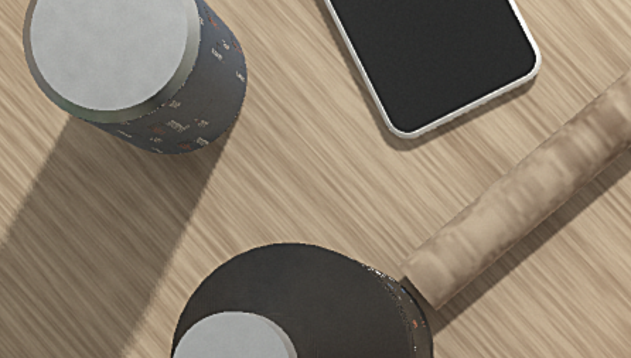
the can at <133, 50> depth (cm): 61.5
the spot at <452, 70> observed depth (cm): 71.7
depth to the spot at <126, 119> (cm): 61.7
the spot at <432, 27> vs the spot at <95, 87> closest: spot at <95, 87>
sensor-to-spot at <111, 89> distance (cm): 61.5
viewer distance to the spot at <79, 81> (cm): 61.7
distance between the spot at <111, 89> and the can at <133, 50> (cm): 1.7
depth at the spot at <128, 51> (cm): 61.6
